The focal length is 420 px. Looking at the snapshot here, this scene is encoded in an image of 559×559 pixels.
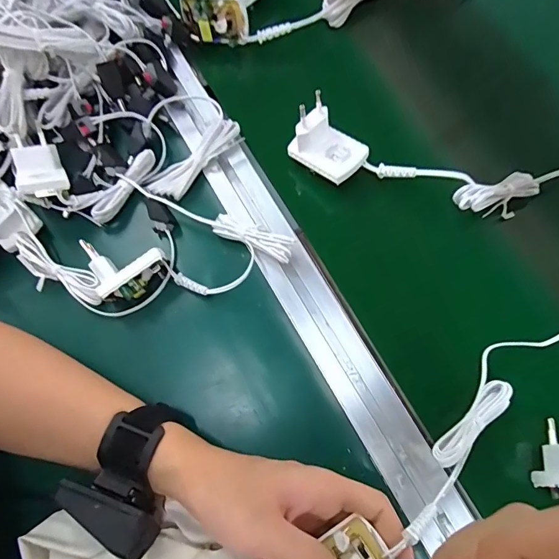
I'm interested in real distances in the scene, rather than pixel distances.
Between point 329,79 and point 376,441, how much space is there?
375mm

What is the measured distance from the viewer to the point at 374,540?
0.229 metres

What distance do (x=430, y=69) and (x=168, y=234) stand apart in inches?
13.57

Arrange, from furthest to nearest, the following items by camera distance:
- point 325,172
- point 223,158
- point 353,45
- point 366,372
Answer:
point 353,45 > point 223,158 > point 325,172 > point 366,372

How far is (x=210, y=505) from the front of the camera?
218 mm

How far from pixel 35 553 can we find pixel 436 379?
36.3 cm

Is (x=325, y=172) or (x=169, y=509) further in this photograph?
(x=325, y=172)

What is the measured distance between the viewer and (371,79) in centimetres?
49.8

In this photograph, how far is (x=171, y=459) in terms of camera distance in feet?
0.779

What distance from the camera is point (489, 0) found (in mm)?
456

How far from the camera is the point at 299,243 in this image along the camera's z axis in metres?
0.354

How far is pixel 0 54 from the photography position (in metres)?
0.343

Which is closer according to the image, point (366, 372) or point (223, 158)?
point (366, 372)

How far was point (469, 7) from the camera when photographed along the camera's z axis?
46.1cm

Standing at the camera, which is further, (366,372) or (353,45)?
(353,45)

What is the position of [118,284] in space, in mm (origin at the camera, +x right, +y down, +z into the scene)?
(-122, 6, 317)

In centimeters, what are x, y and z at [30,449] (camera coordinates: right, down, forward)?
(-18.0, 12.4, 27.9)

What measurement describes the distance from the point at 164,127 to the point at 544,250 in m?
0.357

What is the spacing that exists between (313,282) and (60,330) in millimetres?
221

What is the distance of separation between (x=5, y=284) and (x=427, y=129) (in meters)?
0.487

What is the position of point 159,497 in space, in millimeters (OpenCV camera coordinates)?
(-84, 153, 268)

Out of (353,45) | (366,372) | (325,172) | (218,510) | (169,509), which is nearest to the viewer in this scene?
(218,510)

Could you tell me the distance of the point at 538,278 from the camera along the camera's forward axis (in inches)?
15.11
